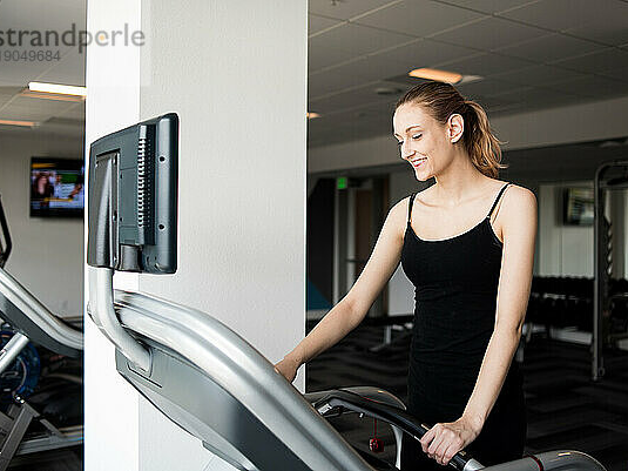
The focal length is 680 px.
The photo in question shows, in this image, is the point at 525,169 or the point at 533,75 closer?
the point at 533,75

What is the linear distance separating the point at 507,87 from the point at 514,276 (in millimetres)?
4409

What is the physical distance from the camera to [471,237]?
4.83 feet

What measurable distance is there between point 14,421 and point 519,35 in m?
3.57

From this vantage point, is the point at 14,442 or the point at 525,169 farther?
the point at 525,169

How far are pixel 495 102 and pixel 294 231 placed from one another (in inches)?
182

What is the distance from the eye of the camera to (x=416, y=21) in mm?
3768

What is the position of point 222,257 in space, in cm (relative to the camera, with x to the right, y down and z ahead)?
(-24, 6, 178)

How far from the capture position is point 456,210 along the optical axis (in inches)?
60.8

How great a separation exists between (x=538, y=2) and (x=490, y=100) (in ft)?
8.31

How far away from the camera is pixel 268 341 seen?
6.16ft

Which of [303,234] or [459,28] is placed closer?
[303,234]

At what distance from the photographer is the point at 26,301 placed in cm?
249

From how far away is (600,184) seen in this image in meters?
5.89

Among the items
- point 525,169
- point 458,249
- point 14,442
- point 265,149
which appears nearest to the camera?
point 458,249

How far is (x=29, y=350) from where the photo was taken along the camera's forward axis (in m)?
4.04

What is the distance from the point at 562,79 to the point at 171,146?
187 inches

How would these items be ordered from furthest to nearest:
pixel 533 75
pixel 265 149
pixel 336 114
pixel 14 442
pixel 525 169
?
pixel 525 169
pixel 336 114
pixel 533 75
pixel 14 442
pixel 265 149

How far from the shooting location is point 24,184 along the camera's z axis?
904cm

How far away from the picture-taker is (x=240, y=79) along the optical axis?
1816 mm

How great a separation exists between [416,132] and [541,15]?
2550mm

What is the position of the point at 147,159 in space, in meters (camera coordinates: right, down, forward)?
(-0.23, -0.11, 0.95)

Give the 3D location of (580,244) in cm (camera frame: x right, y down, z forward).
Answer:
(355, 13, 902)
